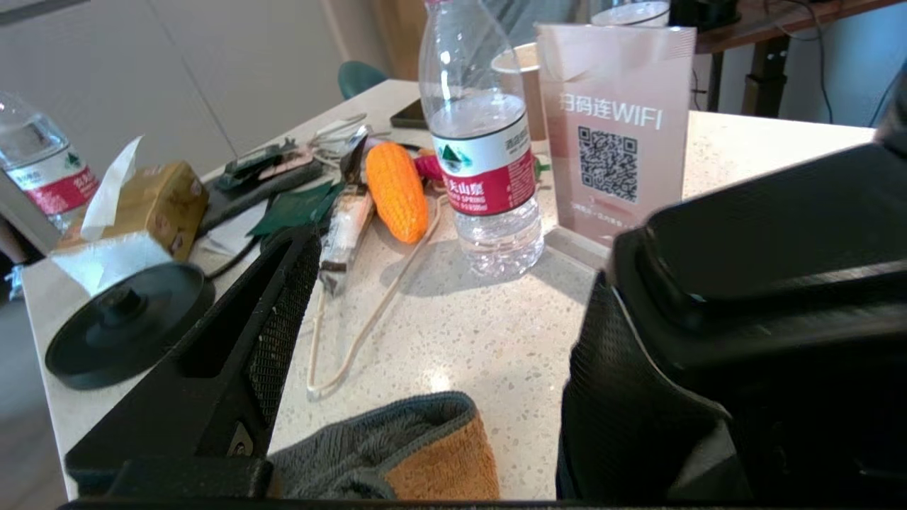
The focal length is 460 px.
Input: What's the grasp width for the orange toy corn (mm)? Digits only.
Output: 47
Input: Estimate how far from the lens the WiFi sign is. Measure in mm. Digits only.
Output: 269
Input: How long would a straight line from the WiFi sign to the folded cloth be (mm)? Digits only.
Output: 214
